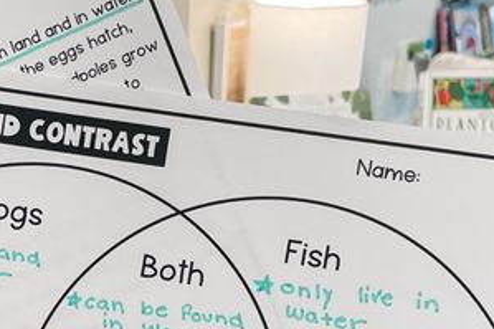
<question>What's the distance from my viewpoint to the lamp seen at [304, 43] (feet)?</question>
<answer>8.7</answer>
